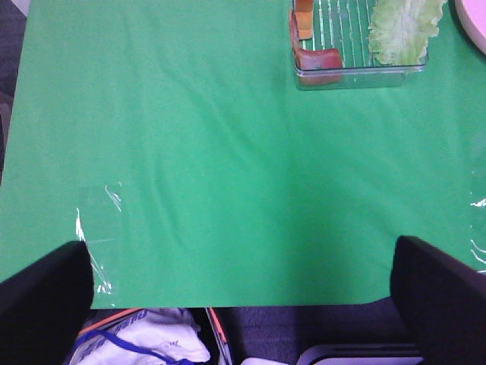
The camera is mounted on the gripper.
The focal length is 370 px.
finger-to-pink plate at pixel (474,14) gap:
43 cm
